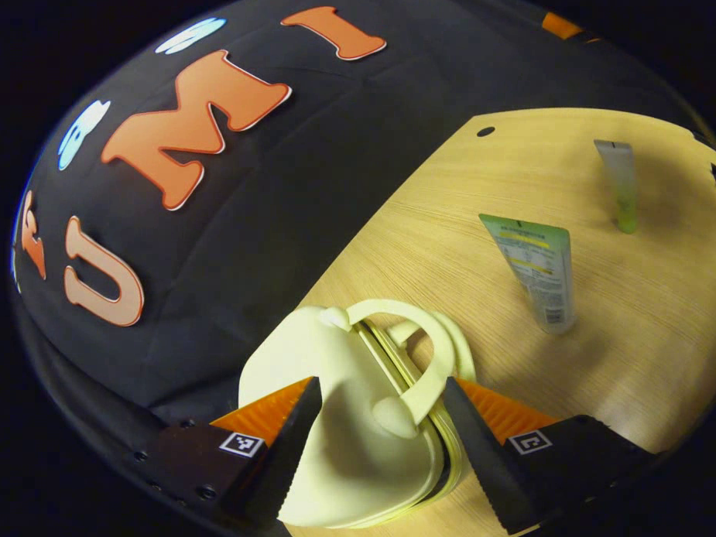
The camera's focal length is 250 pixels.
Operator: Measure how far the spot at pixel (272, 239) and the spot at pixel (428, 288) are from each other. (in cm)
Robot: About 38.2cm
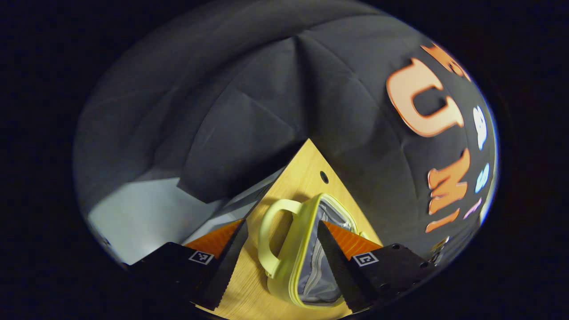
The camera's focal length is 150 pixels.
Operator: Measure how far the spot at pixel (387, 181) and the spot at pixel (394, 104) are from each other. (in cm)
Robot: About 39.9cm
